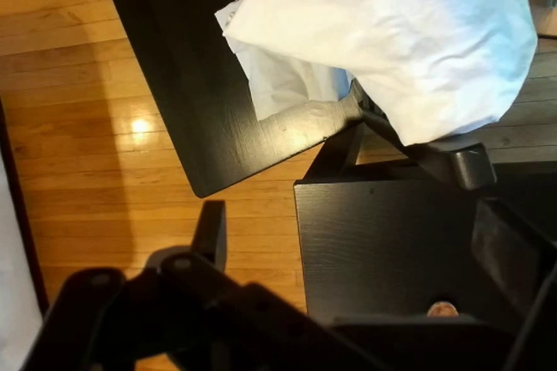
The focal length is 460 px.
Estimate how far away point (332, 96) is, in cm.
89.3
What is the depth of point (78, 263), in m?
1.834
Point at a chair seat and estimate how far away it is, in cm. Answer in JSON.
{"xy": [231, 143], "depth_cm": 102.6}
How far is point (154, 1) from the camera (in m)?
0.990
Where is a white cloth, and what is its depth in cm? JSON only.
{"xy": [395, 23], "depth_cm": 37.8}
